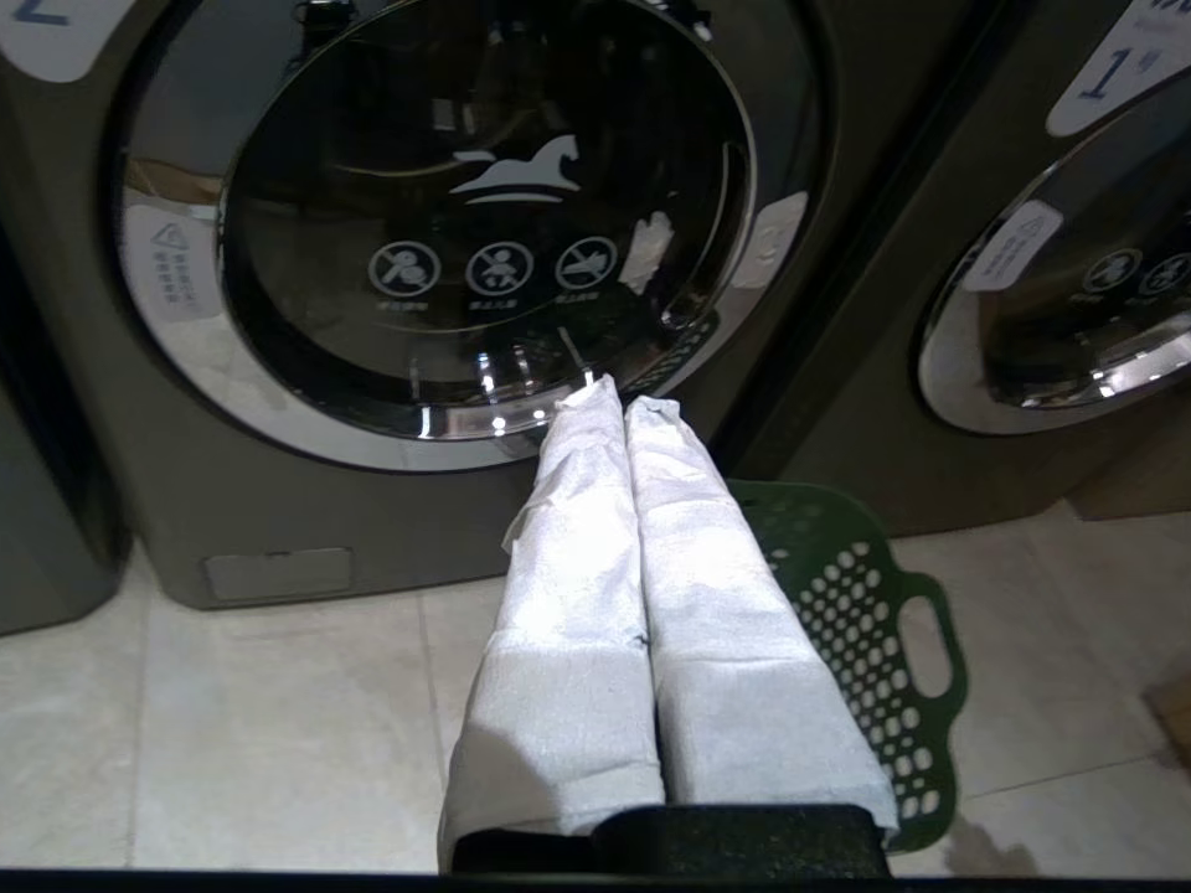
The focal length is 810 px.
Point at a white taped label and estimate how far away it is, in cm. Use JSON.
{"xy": [1029, 227], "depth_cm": 70.0}
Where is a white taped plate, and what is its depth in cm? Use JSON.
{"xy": [169, 243], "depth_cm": 53.4}
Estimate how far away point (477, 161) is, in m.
0.56
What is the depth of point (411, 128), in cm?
52.5
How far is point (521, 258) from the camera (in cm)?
64.6
